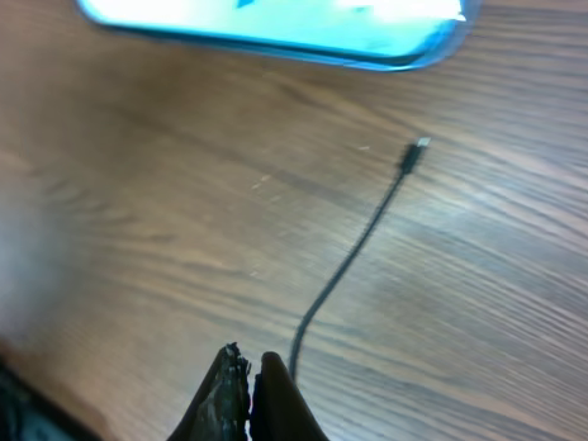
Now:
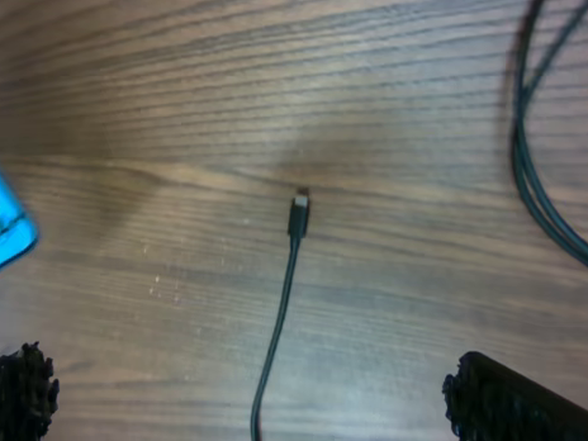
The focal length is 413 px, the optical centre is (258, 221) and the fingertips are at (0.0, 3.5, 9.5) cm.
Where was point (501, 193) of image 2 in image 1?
out of view
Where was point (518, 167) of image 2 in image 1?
out of view
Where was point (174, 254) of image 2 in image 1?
[288, 160]
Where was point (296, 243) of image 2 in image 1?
[399, 177]
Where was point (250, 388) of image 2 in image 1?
[308, 299]
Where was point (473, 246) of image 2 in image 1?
[562, 221]
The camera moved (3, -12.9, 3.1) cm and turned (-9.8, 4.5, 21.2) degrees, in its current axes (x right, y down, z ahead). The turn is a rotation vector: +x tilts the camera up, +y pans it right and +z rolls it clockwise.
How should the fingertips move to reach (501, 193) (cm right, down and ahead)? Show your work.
In image 1: out of view, so can't triangulate
Depth by eye: about 23.3 cm
Right of the camera = (x - centre x) * depth / focal length = (501 - 258) * 23.3 / 413 = 13.7 cm
Down from the camera = (y - centre y) * depth / focal length = (193 - 221) * 23.3 / 413 = -1.6 cm
From the fingertips = (right, down, depth) - fingertips = (13.7, -1.6, 23.3) - (0.0, 3.5, 9.5) = (13.7, -5.1, 13.8) cm
Is that point where the fingertips would close? no
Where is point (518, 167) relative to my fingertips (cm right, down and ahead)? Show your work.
In image 1: out of view, so can't triangulate
Depth by eye: about 22.6 cm
Right of the camera: about 14.4 cm
Down from the camera: about -3.0 cm
From the fingertips = (right, down, depth) - fingertips = (14.4, -3.0, 22.6) - (0.0, 3.5, 9.5) = (14.4, -6.5, 13.1) cm
Is that point where the fingertips would close? no
